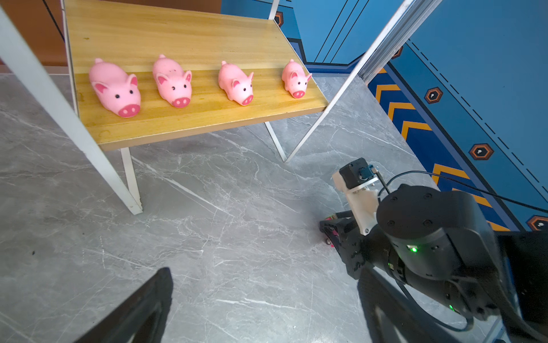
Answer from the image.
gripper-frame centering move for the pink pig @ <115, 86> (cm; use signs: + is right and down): [-12.5, -7.3]
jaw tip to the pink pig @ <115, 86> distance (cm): 18.3
